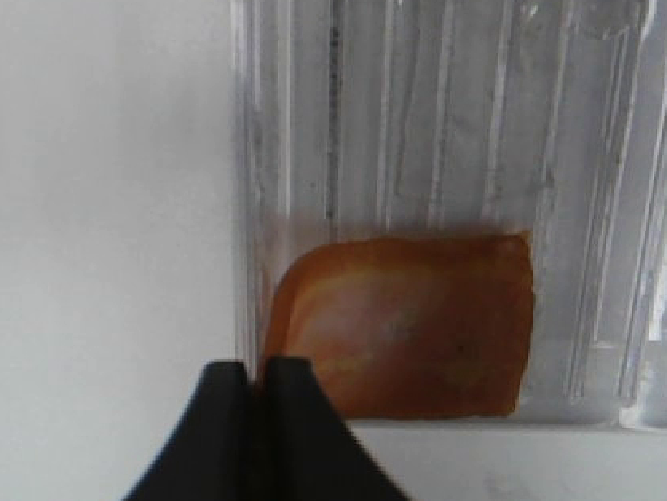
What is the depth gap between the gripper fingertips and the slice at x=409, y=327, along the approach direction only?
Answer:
About 4.6 centimetres
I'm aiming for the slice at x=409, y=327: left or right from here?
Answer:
Right
